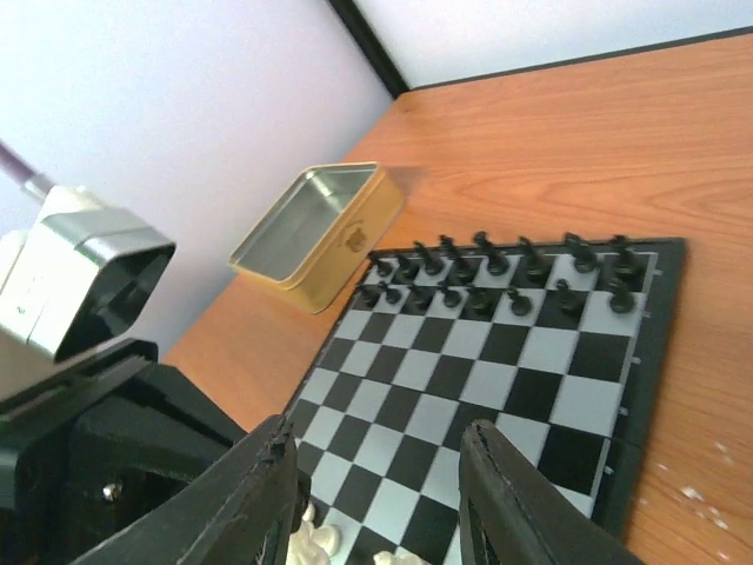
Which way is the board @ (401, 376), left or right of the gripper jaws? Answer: right
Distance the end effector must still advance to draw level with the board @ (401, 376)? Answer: Around 210 mm to go.
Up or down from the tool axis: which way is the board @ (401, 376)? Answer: It's down in the gripper's frame.
